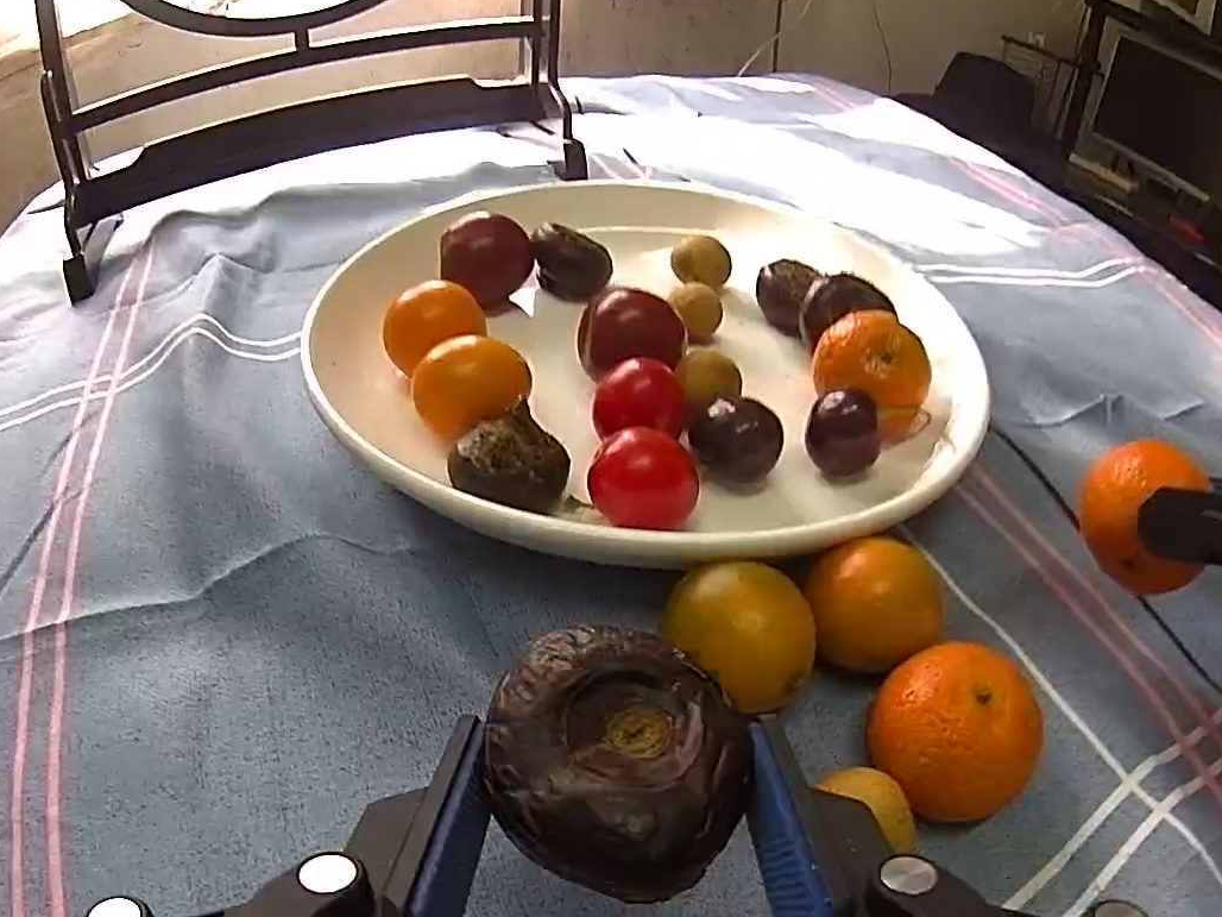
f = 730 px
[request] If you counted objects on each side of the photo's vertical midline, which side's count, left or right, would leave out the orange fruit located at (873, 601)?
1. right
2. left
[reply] 2. left
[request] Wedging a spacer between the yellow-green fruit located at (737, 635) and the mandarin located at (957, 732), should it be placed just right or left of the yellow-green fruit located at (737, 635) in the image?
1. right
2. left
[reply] 1. right
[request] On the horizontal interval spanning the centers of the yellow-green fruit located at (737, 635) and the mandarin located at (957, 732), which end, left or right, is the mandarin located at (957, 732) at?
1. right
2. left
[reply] 1. right
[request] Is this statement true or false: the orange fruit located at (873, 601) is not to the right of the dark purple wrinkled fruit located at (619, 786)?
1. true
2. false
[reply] 2. false
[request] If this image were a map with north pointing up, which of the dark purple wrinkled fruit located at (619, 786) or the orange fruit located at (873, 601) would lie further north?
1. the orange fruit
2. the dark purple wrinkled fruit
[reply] 1. the orange fruit
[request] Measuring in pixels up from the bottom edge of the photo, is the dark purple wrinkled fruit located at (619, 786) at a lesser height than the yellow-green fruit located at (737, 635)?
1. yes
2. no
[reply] 1. yes
